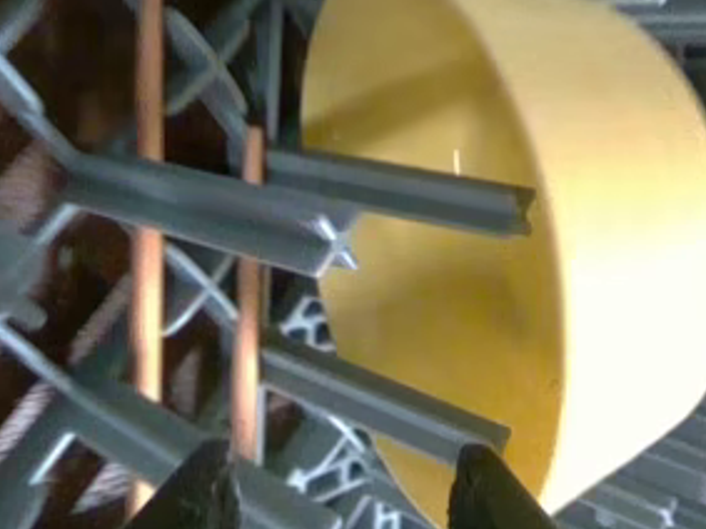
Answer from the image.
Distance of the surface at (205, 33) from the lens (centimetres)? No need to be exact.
approx. 19 cm
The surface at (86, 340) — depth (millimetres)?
approx. 202 mm
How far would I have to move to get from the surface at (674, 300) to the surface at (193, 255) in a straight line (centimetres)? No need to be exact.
approx. 11 cm
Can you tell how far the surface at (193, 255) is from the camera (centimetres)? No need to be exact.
approx. 20 cm
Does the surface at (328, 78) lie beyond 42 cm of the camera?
no
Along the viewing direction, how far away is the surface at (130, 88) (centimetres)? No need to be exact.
approx. 19 cm
